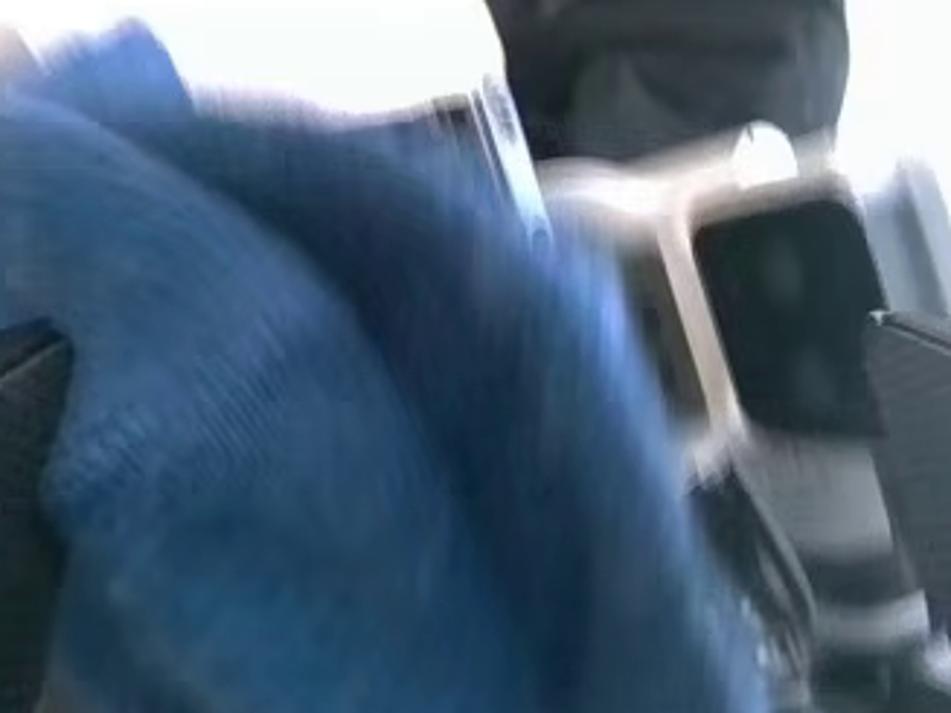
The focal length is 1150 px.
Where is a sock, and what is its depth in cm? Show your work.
Location: (324, 525)
Endpoints: (69, 563), (638, 349)
Span in pixels = √((638 − 69)² + (563 − 349)²) = 608 px
Real span ≈ 5.1 cm
Distance = focal length × real span / span in pixels = 1150 × 5.1 / 608 = 9.6 cm
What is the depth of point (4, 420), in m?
0.079
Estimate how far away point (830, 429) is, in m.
0.162
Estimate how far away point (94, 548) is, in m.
0.085
